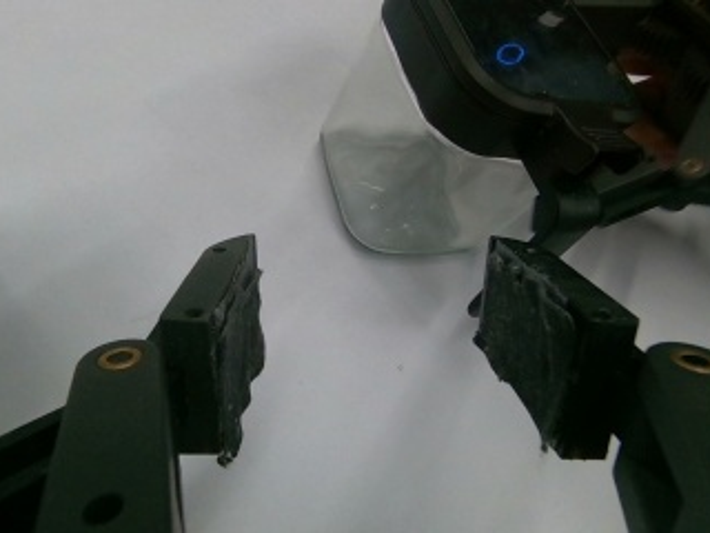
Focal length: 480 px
What's the depth of the surface at (331, 289) in this frame?
A) 10.6 cm
B) 18.2 cm
B
Not the pixel distance, the real one: how far is the surface at (72, 456) from the surface at (675, 218)?
A) 35.3 cm
B) 16.0 cm
A
I'm checking: the surface at (342, 216) further than 9.6 cm from the camera?
A) Yes
B) No
A
